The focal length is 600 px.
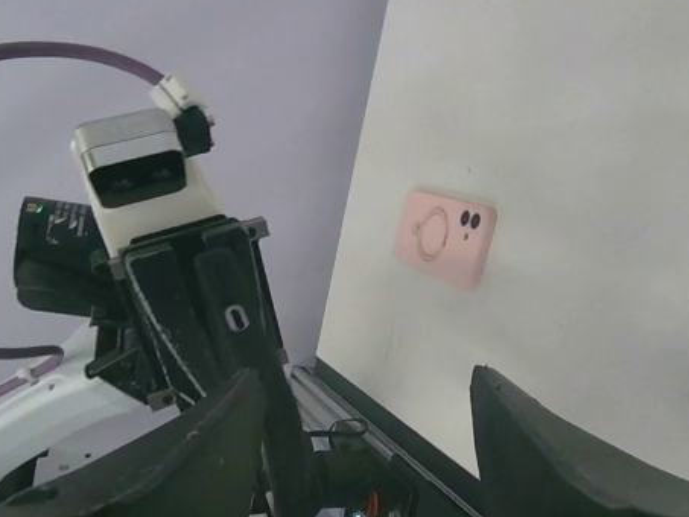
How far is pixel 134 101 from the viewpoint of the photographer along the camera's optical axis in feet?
2.651

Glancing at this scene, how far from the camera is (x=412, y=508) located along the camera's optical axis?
568mm

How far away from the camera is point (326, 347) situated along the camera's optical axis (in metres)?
0.846

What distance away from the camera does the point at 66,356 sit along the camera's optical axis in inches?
17.18

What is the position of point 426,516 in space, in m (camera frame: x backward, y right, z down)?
(-0.548, 0.079, 0.247)

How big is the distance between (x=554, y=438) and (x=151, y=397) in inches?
10.74

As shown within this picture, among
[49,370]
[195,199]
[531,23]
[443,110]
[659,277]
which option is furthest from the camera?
[443,110]

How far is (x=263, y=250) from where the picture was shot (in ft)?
2.983

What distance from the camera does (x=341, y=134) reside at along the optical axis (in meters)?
0.931

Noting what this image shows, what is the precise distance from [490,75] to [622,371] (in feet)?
1.074

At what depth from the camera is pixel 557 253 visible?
18.03 inches

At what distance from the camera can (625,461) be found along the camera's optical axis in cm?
8.3

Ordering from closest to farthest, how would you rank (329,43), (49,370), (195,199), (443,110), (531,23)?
(195,199), (49,370), (531,23), (443,110), (329,43)

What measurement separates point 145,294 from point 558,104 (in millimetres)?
369

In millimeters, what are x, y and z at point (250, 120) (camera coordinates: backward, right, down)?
(-875, -134, -195)

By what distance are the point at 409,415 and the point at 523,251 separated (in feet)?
0.739

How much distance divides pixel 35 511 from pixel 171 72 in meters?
0.837

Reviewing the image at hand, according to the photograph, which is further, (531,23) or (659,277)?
(531,23)

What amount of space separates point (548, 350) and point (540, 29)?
0.284 metres

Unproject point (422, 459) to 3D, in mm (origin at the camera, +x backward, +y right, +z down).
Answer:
(-580, 78, 203)

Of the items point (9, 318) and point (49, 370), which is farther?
point (9, 318)

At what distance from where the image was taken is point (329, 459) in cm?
62.3

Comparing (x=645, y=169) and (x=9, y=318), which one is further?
(x=9, y=318)
